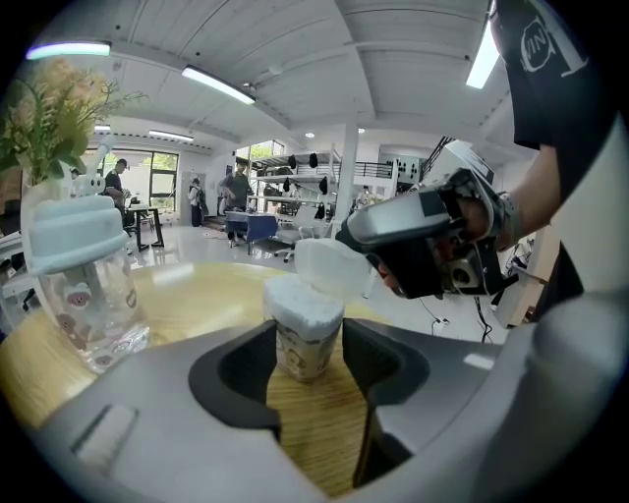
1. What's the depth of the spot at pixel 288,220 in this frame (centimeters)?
approx. 275.4 cm
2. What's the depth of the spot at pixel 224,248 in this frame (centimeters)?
approx. 261.7 cm
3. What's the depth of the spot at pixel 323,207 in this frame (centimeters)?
approx. 243.5 cm
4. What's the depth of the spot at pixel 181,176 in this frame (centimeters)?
approx. 361.6 cm
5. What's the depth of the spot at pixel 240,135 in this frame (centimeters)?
approx. 357.8 cm
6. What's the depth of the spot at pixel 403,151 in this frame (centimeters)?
approx. 728.0 cm
